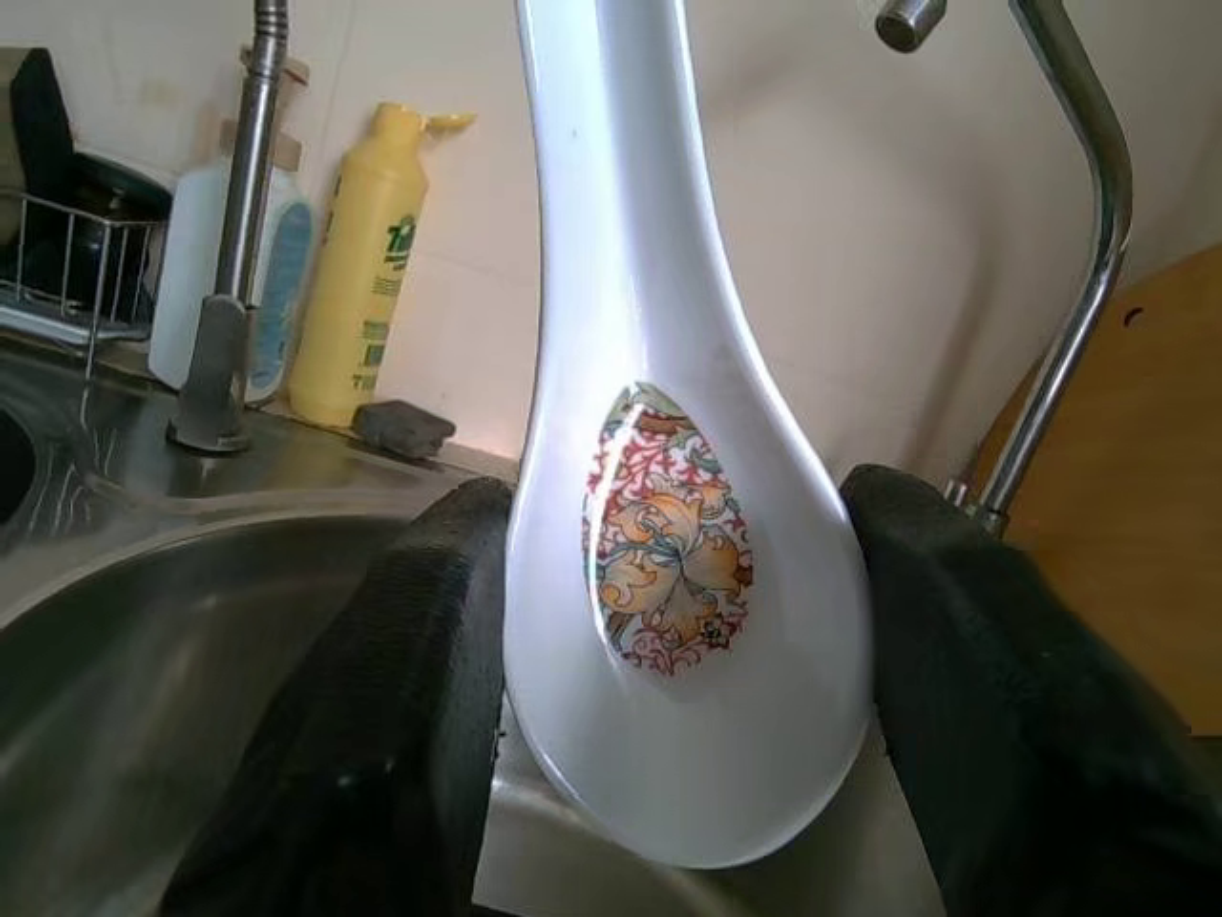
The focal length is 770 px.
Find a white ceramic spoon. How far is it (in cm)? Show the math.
Pixel: (690, 658)
Edge pixels: (687, 50), (687, 864)
Size in the image = 864 - 50 = 814 px
Actual size ≈ 10.1 cm
Depth = focal length × actual size / size in the image = 770 × 10.1 / 814 = 9.6 cm
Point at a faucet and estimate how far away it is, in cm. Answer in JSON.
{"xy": [205, 425], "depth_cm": 36.5}
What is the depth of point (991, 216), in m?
0.523
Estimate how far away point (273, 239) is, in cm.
42.3
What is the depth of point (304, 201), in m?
0.447
